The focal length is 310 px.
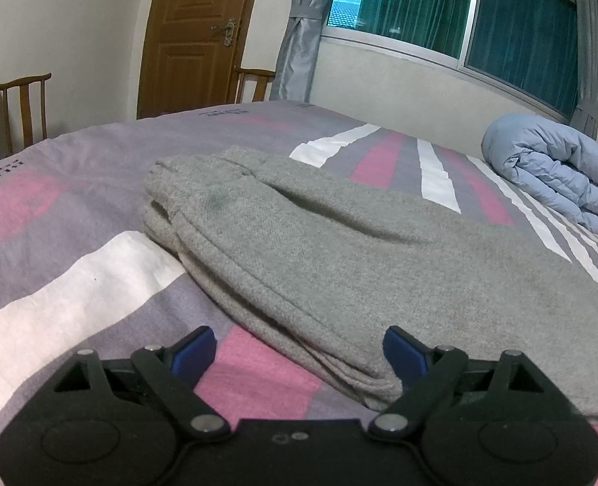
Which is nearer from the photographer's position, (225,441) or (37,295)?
(225,441)

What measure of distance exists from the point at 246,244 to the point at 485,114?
1743 millimetres

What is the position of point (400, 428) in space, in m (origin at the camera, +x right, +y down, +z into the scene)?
(0.022, 0.039, 0.055)

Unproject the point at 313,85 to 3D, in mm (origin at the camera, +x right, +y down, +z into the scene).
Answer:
(82, -893, 1587)

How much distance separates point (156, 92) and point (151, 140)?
186.5cm

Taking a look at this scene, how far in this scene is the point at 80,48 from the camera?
50.82 inches

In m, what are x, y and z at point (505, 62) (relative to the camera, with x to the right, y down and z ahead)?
(1.146, -1.028, 1.223)

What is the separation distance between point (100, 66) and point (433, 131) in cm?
213.9

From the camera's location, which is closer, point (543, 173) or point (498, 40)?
point (543, 173)

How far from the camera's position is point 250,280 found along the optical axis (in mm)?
152

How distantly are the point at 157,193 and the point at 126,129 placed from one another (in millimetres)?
339

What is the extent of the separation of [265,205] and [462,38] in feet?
5.85

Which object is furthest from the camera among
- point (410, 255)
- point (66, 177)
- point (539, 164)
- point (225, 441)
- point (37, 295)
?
point (539, 164)

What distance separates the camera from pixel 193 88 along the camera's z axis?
5.683ft

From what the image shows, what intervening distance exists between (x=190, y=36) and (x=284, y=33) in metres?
0.65

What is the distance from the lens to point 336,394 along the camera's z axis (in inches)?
4.87

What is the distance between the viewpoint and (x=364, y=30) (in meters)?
1.41

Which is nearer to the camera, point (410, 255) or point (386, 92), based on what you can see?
point (410, 255)

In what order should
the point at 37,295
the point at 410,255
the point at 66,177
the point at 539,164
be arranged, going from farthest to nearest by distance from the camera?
the point at 539,164 → the point at 66,177 → the point at 410,255 → the point at 37,295

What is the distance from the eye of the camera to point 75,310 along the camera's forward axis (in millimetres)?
124

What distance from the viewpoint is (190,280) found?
0.17m

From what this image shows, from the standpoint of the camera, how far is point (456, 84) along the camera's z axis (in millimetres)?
1355

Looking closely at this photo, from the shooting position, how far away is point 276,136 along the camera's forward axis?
0.53m
